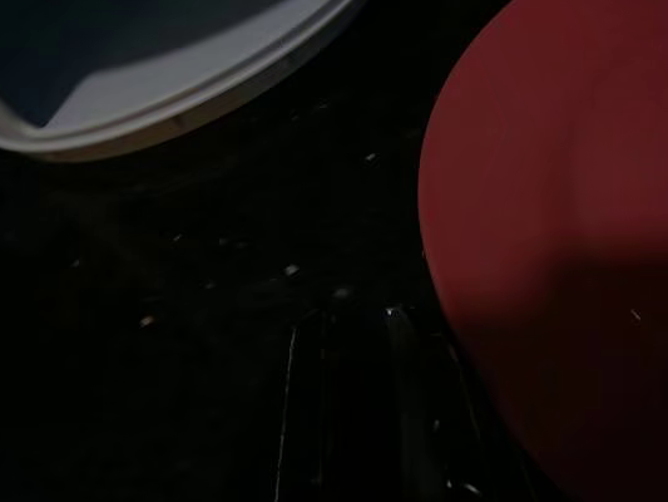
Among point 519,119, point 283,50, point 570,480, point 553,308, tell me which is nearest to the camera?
point 570,480

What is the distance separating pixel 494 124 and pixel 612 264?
4.5 cm

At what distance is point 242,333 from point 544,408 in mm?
81

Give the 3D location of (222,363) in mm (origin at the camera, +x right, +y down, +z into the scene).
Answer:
(-30, 30, 133)

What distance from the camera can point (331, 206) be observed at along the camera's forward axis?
166mm

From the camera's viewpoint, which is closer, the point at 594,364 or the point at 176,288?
the point at 594,364

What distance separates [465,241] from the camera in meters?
0.110

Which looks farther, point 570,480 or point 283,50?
point 283,50

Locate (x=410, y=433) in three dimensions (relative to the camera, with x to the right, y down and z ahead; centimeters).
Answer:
(1.1, 2.6, 7.1)

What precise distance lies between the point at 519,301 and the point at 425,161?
44 millimetres

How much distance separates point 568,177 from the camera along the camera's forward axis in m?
0.121

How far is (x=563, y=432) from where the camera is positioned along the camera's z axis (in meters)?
0.080

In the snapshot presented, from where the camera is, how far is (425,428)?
0.072 metres

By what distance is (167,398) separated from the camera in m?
0.132

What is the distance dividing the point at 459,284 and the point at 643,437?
0.040 metres

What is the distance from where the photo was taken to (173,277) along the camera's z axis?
0.161 meters

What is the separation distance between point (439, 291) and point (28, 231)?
18.8cm

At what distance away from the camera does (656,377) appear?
0.091 meters

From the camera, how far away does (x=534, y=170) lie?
0.122 m

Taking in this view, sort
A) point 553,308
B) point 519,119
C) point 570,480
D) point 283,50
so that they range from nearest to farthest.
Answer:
1. point 570,480
2. point 553,308
3. point 519,119
4. point 283,50

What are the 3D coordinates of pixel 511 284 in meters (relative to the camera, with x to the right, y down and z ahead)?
(0.035, 0.007, 0.102)

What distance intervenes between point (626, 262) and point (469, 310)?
0.038 meters

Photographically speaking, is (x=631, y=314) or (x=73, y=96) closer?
(x=631, y=314)
